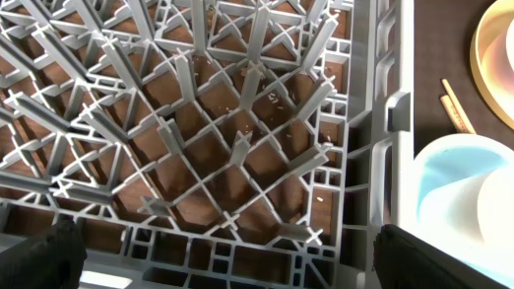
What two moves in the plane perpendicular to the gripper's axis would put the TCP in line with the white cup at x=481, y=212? 164 millimetres right and 68 millimetres down.
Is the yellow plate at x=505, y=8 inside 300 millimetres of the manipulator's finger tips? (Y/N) N.
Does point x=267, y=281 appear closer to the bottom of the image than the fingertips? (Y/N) Y.
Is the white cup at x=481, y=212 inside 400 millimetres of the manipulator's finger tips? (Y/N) Y.
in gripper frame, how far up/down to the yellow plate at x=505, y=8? 36 millimetres up.
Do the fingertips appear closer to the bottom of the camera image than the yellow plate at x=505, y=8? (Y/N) Y.
